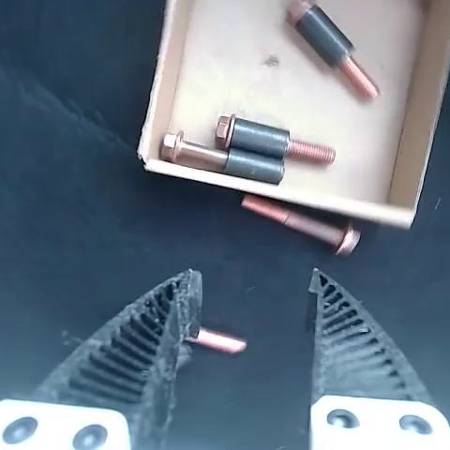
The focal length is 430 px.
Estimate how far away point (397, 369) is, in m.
0.089
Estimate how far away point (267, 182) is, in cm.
26.0
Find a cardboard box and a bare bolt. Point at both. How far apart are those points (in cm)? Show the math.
Cardboard box: at (225, 66), depth ≈ 26.5 cm
Bare bolt: at (300, 224), depth ≈ 26.9 cm
Gap in the image plane ≈ 10.9 cm
Depth gap = 26.9 − 26.5 = 0.4 cm
Total distance = √(gap in the image plane² + depth gap²) = √(10.9² + 0.4²) = 10.9 cm
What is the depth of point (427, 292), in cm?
27.9
